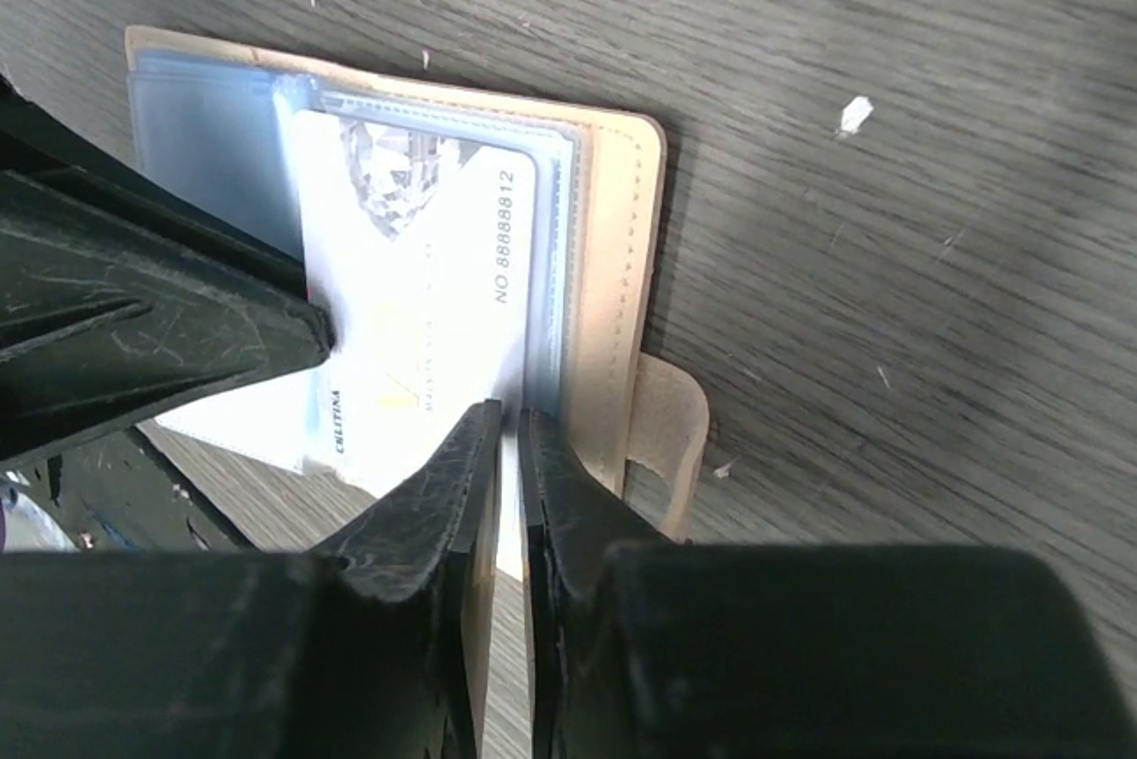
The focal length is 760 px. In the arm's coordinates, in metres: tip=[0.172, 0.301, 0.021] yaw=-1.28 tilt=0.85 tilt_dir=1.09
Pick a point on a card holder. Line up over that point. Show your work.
Card holder: pixel (636, 414)
Where the gripper would land: (532, 410)
Error right in the image: about 0.026 m
Error up in the image: about 0.007 m
Image right, in the arm's axes = (cos(yaw), sin(yaw)) = (cos(-1.28), sin(-1.28)) = (0.287, -0.958)
Image up, in the arm's axes = (-sin(yaw), cos(yaw)) = (0.958, 0.287)
Move = error right * image right + error up * image up = 0.026 * (0.287, -0.958) + 0.007 * (0.958, 0.287) = (0.014, -0.023) m
Goal = tip + move = (0.172, 0.301) + (0.014, -0.023) = (0.186, 0.278) m
Length of the move = sqrt(0.014^2 + (-0.023)^2) = 0.027 m
Lined up to begin with (within 0.02 m)? 0.027 >= 0.02, so no
